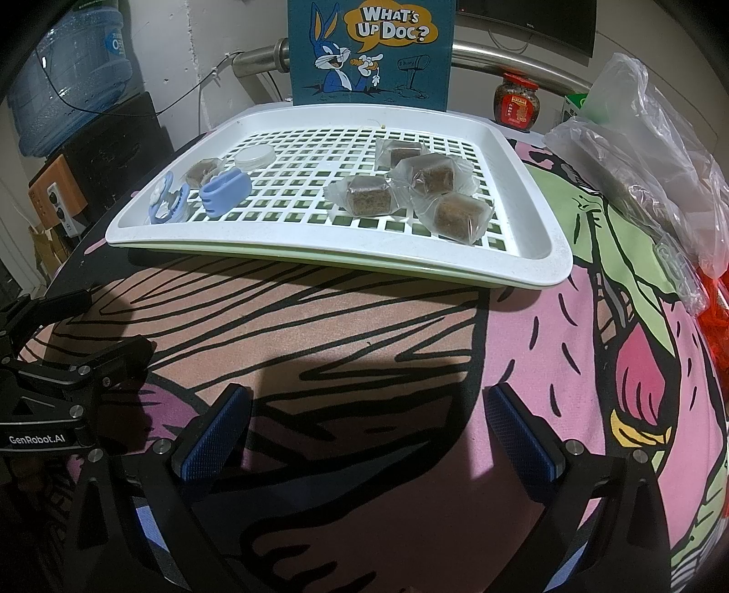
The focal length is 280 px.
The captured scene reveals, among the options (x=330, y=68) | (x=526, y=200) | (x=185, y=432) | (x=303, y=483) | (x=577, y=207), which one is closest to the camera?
(x=185, y=432)

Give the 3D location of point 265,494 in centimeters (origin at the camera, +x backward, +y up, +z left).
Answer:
(-8.7, -7.4, 4.0)

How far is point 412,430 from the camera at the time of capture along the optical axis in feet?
0.341

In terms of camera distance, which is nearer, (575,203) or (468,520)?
(468,520)

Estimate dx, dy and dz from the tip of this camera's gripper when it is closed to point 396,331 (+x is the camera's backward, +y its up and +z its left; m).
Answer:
(-0.002, 0.025, -0.013)

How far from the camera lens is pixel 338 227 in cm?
11.7

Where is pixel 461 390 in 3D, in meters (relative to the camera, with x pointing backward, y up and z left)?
(-0.113, -0.037, -0.041)

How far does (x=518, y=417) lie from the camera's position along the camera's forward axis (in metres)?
0.079

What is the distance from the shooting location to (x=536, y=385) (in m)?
0.112

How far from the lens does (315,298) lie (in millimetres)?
144

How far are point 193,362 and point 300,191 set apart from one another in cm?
13.5

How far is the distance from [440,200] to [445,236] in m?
0.021

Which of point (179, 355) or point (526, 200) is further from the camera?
point (526, 200)

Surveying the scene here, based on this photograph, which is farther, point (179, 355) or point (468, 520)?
point (179, 355)

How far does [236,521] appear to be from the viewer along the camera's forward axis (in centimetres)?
7.8

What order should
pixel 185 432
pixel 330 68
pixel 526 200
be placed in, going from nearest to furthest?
1. pixel 185 432
2. pixel 526 200
3. pixel 330 68

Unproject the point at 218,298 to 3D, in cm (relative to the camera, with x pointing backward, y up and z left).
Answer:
(-14.5, 0.5, 8.5)

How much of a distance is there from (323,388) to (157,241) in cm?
12.4

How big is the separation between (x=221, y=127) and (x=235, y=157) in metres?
0.102

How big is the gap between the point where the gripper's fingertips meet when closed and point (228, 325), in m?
0.078

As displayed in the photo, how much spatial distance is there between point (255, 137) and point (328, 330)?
0.912ft

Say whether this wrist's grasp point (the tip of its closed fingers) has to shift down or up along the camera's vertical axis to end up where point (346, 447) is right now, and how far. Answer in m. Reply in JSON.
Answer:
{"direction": "down", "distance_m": 0.019}

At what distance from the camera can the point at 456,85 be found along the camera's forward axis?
0.386 metres

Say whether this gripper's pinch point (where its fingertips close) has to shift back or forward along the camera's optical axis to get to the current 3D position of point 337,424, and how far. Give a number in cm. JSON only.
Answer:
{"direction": "back", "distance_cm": 2.4}

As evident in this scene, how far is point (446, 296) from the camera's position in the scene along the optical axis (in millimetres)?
144

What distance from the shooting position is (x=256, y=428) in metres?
0.103

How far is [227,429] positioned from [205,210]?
0.154 metres
